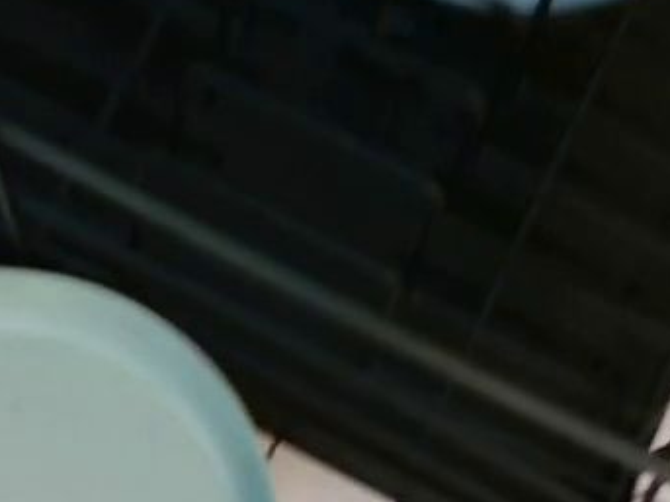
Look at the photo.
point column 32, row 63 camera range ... 17.5in
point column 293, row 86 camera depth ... 17.9in
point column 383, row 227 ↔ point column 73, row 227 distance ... 4.5in
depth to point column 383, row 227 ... 17.4in
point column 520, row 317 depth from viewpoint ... 17.3in
